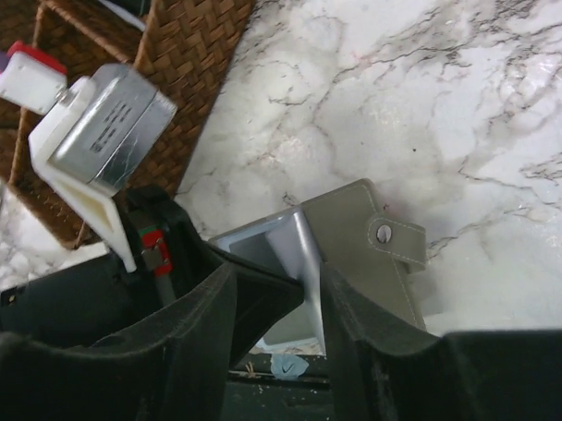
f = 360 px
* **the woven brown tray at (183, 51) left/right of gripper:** left
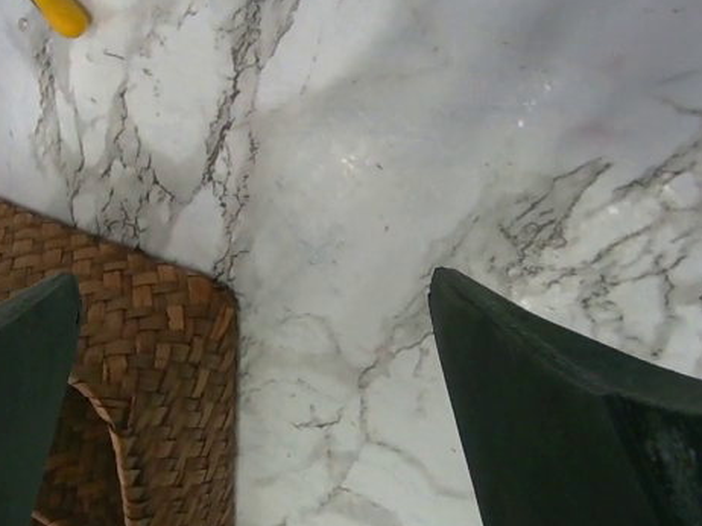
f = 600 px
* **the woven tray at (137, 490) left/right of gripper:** left
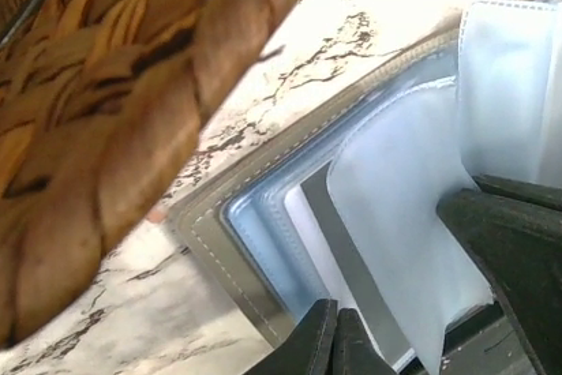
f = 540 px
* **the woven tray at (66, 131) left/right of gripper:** left
